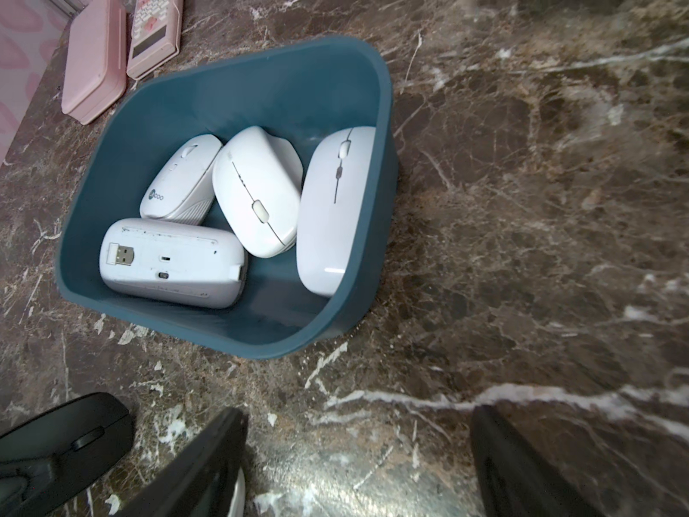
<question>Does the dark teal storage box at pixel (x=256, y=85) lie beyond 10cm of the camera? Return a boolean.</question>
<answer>true</answer>
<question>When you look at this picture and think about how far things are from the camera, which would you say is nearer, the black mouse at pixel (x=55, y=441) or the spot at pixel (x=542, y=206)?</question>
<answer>the spot at pixel (x=542, y=206)</answer>
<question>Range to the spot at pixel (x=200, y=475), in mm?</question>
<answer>about 70mm</answer>
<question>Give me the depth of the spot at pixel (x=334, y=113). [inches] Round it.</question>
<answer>about 8in</answer>
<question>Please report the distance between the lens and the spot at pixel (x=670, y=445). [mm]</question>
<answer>about 114mm</answer>
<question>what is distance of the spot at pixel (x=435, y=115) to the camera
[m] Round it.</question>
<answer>about 0.20m</answer>
